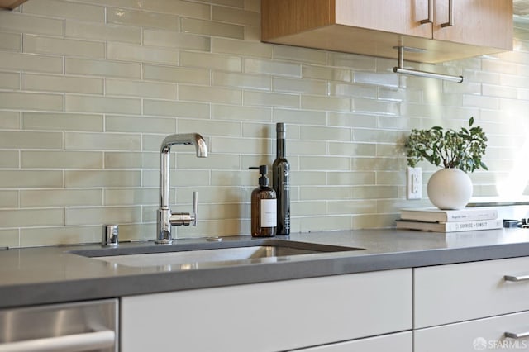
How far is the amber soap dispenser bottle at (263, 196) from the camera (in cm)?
226.4
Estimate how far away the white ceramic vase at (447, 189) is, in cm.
262.5
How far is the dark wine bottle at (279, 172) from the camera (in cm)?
235.2
